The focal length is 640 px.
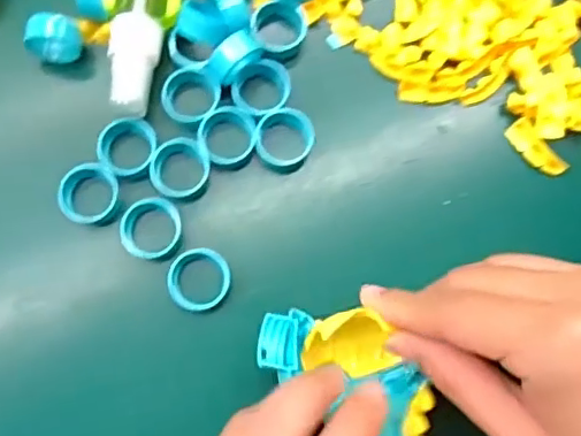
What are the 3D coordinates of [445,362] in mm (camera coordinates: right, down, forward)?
(54, 50, 227)

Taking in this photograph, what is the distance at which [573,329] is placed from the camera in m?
0.193

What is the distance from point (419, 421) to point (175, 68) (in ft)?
0.595

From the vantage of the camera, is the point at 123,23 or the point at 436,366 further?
the point at 123,23

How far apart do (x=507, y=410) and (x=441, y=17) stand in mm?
178

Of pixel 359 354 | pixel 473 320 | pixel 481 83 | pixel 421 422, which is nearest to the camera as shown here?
pixel 473 320

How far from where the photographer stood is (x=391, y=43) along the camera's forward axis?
29.9 cm

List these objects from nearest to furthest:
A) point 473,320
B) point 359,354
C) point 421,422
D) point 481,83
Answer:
point 473,320, point 421,422, point 359,354, point 481,83

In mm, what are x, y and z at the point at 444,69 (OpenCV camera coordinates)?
(71, -69, 300)

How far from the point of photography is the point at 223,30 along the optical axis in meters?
0.280

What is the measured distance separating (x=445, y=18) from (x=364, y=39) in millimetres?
38

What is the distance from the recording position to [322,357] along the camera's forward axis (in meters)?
0.260

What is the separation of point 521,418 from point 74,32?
0.239 m

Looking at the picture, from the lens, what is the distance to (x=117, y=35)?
0.898 feet

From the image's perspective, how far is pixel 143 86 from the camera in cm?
27.4

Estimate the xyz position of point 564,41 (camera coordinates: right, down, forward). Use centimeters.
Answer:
(12.5, -8.1, 29.9)

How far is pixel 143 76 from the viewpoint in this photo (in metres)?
0.275

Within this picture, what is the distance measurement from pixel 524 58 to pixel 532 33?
1.6 cm

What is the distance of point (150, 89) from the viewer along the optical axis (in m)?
0.279

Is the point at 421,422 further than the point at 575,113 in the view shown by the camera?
No

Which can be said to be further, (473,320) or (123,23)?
(123,23)

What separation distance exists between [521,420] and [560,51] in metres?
0.175

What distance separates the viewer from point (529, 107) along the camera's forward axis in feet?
0.959
